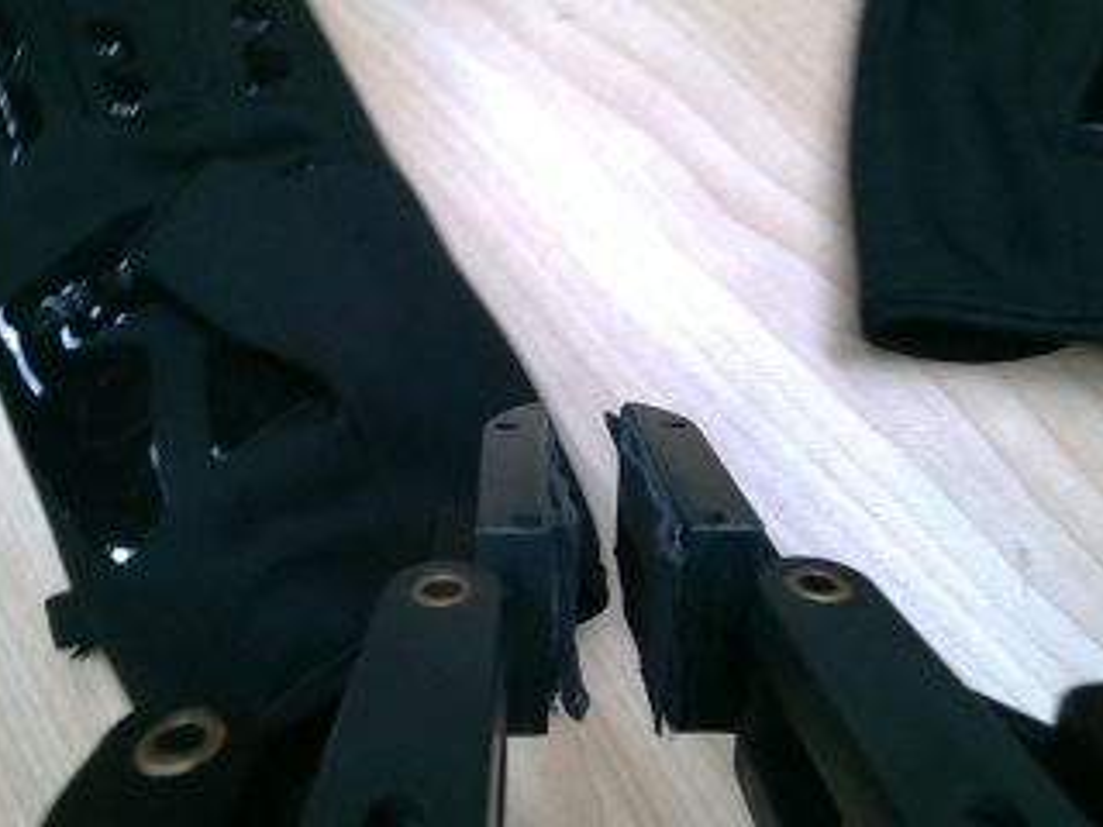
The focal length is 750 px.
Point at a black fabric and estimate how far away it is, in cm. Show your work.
Pixel: (260, 370)
Opposite edges: (4, 397), (454, 267)
Apparent size = √((454 − 4)² + (397 − 267)²) = 468 px
Real size ≈ 9.6 cm
Distance from the camera = focal length × real size ÷ apparent size = 750 × 9.6 ÷ 468 = 15.4 cm
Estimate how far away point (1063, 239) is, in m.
0.155
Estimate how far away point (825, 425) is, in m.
0.158
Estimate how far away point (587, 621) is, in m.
0.141
